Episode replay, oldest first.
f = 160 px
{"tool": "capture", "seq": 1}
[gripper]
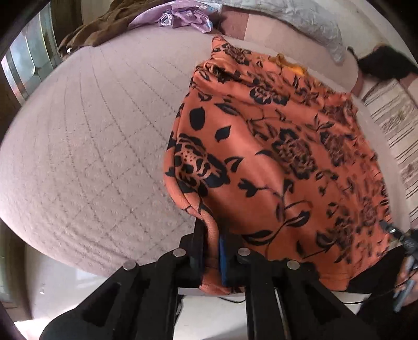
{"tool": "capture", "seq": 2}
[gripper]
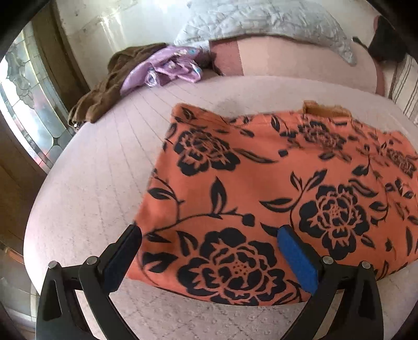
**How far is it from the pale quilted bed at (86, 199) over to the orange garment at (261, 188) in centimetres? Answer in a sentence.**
I'd say 25 centimeters.

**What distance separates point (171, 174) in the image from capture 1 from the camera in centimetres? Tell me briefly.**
12 centimeters, roughly.

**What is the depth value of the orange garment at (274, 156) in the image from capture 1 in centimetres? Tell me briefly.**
Approximately 14 centimeters.

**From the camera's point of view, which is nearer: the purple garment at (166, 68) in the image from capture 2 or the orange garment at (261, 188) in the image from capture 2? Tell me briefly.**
Looks like the orange garment.

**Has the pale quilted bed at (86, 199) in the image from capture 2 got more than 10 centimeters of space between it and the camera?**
Yes

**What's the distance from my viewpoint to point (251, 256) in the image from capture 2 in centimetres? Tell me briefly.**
10 centimeters, roughly.

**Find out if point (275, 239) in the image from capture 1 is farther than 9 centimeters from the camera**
Yes

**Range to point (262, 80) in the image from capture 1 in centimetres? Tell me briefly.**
Maybe 21 centimeters.

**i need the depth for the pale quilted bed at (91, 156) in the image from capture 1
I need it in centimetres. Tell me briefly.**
Looks like 13 centimeters.

